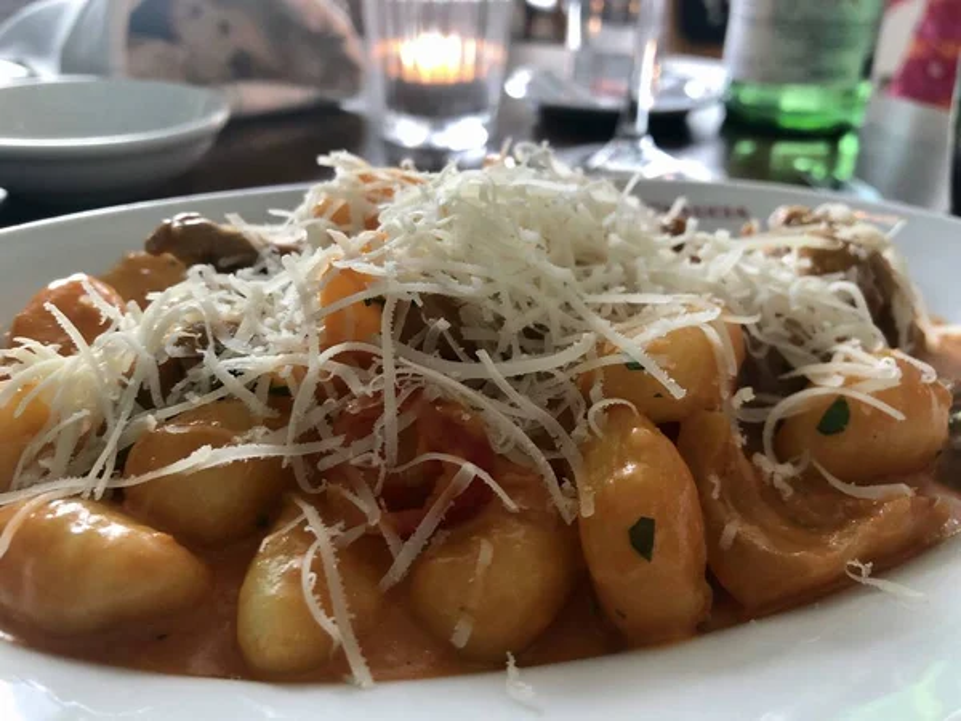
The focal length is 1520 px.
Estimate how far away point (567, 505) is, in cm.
19.7
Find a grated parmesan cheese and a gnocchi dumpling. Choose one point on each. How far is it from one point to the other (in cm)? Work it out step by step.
Grated parmesan cheese: at (880, 584), depth: about 19.6 cm
Gnocchi dumpling: at (643, 531), depth: about 19.0 cm
Offset in the image plane: about 3.2 cm
Depth offset = 19.6 - 19.0 = 0.6 cm
Distance = sqrt(offset in the image plane^2 + depth offset^2) = sqrt(3.2^2 + 0.6^2) = 3.3 cm
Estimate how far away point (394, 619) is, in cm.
19.2
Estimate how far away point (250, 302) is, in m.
0.218
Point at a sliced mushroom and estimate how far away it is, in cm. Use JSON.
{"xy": [793, 524], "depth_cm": 20.7}
